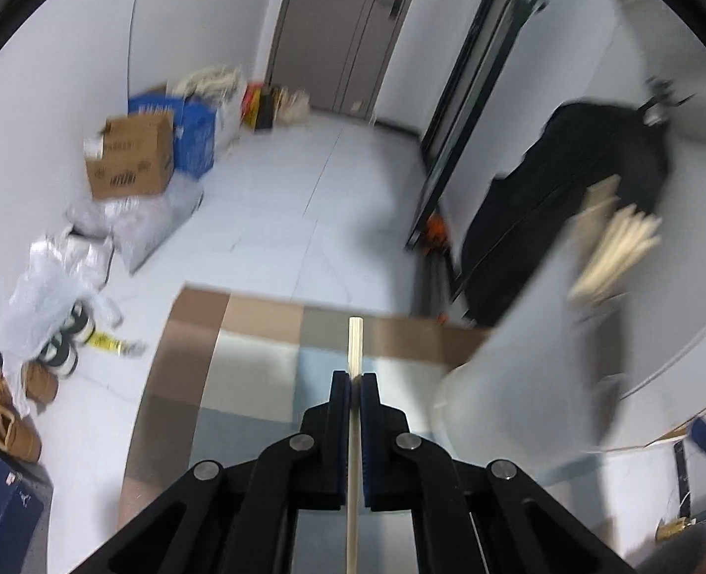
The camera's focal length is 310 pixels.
(1) Work out how far the surface at <376, 419> is from the camera's viewpoint. Use cm. Format: JSON
Solution: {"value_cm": 8.3}
(2) In this picture, how far from the camera is the surface at <332, 90> in cm? Format: JSON
Solution: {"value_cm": 195.4}
(3) How far away does the surface at <377, 299> sit from the point where this was shot in cm? Format: JSON
Solution: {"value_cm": 88.9}
(4) I want to know how far the surface at <429, 412> is from the camera. Use cm. Format: JSON
Solution: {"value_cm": 21.7}
